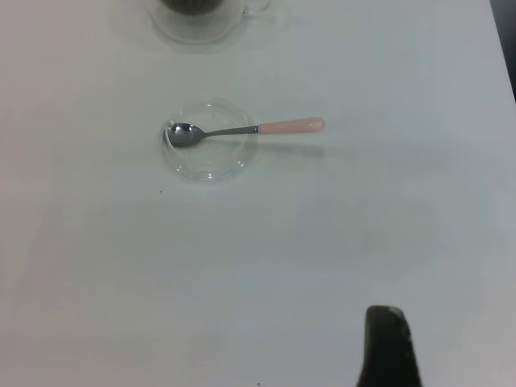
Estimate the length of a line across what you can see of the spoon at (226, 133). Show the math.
Physical size ≈ 14.0 cm
Edge pixels: (166, 135), (321, 130)
Size in the image = √((321 − 166)² + (135 − 130)²) = 155 px
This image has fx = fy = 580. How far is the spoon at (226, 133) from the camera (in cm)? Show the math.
Depth = focal length × physical size ÷ size in the image = 580 × 14.0 ÷ 155 = 52.4 cm
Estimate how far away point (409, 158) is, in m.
0.532
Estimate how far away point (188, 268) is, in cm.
47.4
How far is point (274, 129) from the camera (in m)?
0.537
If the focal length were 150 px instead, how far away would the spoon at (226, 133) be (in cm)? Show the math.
Depth = focal length × physical size ÷ size in the image = 150 × 14.0 ÷ 155 = 13.5 cm
